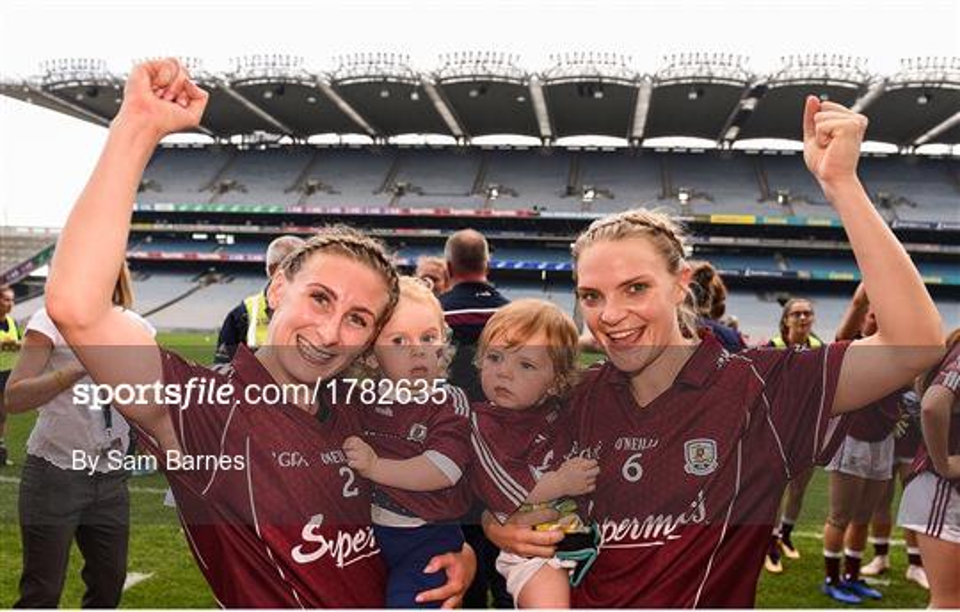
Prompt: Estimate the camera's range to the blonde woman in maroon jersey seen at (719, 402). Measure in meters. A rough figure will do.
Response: 1.7

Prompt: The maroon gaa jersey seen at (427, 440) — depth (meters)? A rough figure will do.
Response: 1.7

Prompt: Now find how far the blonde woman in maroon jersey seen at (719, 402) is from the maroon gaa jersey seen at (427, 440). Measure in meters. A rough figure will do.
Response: 0.5

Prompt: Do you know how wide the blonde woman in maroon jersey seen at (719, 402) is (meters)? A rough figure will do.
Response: 0.5

